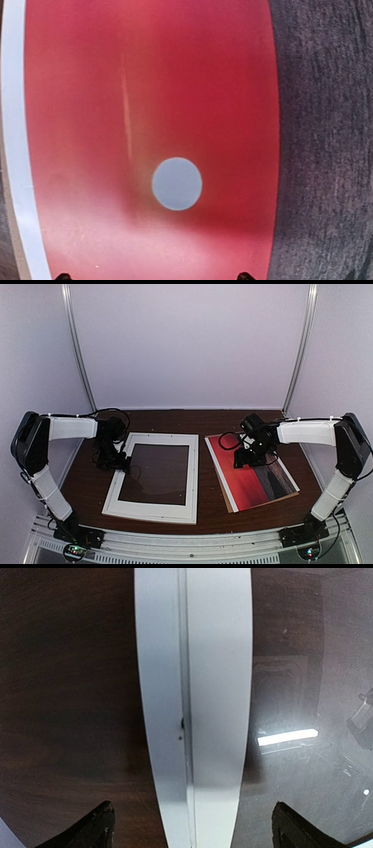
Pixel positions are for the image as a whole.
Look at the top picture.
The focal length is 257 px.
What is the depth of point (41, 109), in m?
0.128
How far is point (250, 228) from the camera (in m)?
0.120
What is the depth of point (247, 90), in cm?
11.1
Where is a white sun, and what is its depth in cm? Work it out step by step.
Position in the image: (176, 182)
Endpoints: (151, 184), (202, 184)
Span in pixels = 202 - 151 = 51 px
Physical span ≈ 2.4 cm
Depth = focal length * physical span / span in pixels = 257 * 2.4 / 51 = 12.1 cm
